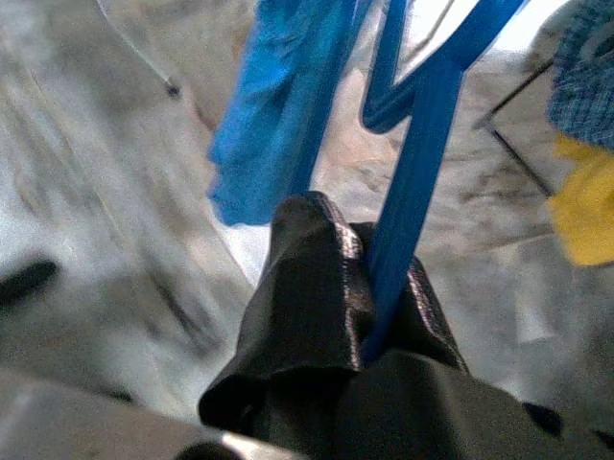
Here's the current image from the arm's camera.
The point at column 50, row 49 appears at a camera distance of 0.873m.
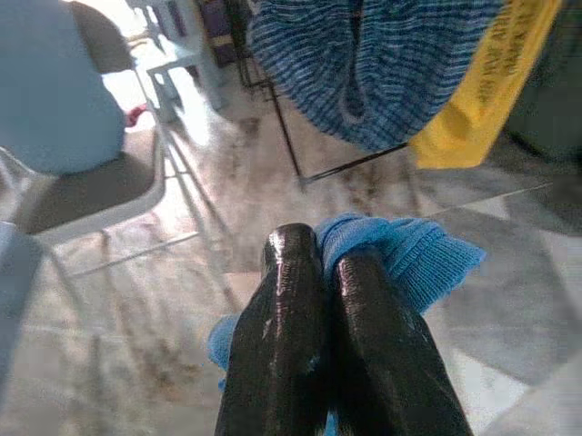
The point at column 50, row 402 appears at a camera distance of 0.900m.
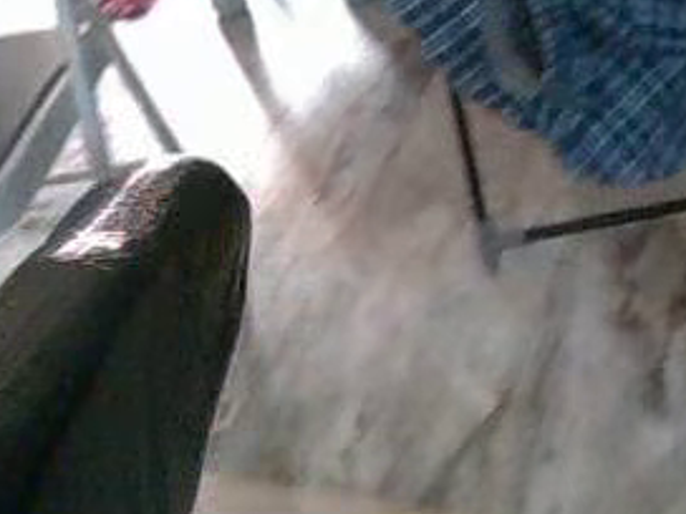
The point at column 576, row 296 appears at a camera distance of 1.112m.
